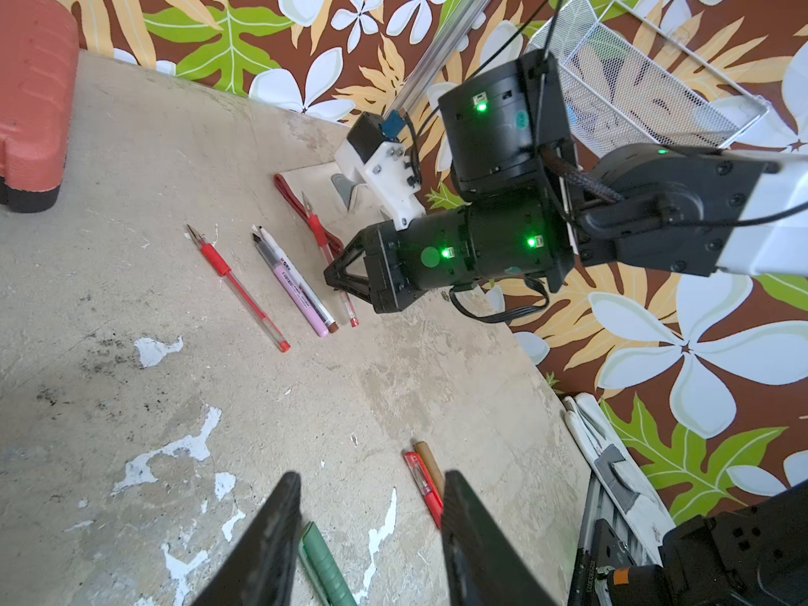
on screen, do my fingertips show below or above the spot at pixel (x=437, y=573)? The fingertips appear above the spot at pixel (x=437, y=573) in the photo.
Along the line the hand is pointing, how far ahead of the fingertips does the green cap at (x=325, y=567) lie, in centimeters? About 6.2 centimeters, forward only.
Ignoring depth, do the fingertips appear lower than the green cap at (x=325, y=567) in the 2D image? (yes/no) No.
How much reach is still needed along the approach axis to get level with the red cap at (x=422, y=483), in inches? I'd say 5.7 inches.
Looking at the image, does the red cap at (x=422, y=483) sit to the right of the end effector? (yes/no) yes
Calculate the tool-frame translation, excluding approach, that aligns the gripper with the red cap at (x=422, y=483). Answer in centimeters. Shift 4.9 centimeters right and 19.0 centimeters down.
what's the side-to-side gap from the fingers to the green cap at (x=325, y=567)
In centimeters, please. Maybe 2.8 centimeters left.
